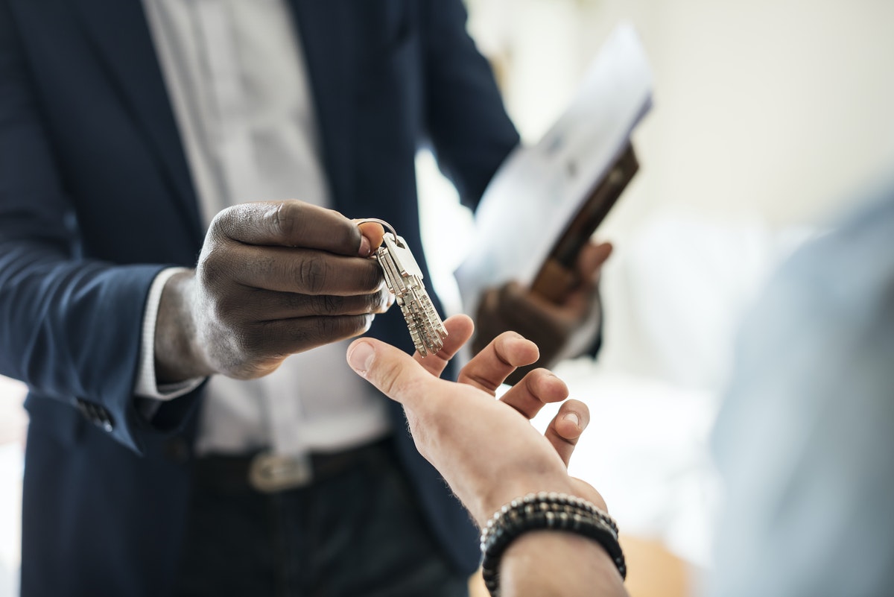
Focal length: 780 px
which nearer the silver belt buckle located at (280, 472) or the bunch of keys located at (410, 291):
bunch of keys
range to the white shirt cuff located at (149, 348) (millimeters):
481
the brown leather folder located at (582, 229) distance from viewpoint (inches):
24
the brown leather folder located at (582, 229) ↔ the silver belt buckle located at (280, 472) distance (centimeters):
32
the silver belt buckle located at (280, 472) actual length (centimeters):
6
